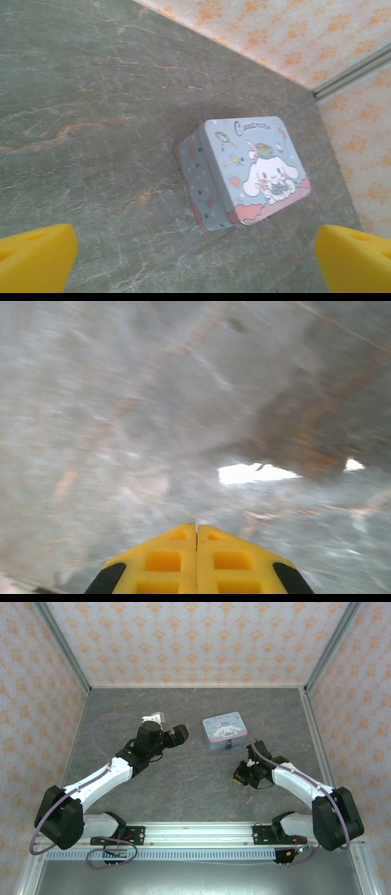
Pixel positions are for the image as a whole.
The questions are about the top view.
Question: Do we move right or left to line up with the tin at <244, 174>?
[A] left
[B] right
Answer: [B]

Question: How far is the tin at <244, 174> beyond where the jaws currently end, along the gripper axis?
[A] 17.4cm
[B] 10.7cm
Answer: [A]

